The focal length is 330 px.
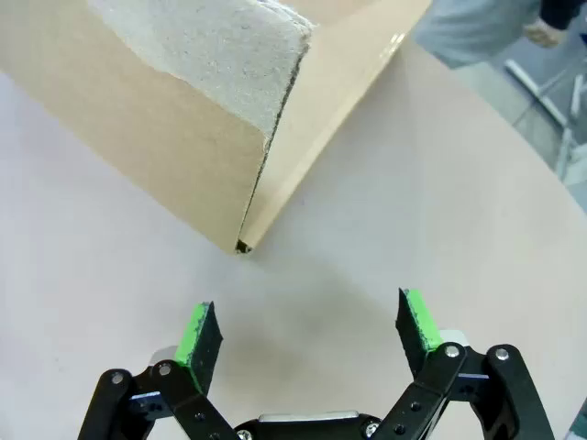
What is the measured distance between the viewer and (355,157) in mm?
265

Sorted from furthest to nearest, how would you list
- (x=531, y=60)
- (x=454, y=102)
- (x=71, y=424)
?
(x=531, y=60)
(x=454, y=102)
(x=71, y=424)

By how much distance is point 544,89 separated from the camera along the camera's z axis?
1.50m

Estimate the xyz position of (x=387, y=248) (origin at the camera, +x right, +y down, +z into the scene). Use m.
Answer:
(0.075, 0.017, 0.260)

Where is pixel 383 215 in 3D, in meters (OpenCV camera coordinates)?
(0.072, -0.009, 0.263)

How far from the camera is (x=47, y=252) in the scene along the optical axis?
227mm

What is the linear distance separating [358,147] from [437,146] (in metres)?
0.08

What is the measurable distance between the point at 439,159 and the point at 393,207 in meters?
0.07

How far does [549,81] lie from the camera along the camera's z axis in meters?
1.48

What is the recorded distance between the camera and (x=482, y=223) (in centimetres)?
27.4

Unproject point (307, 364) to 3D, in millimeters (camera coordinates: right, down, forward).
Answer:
(10, 106, 243)

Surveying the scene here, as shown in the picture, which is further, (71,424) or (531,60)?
(531,60)

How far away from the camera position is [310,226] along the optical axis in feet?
0.84

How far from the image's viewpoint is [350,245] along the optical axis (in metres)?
0.26

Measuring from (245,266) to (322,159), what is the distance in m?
0.10

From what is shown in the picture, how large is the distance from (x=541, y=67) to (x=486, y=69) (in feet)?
1.56

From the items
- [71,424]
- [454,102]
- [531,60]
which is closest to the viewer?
[71,424]

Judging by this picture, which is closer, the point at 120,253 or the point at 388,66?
the point at 120,253

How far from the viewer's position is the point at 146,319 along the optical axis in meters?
0.23

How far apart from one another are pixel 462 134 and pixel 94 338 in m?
0.37

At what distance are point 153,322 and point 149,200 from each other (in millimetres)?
94

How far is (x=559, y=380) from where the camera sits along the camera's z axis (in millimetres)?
269
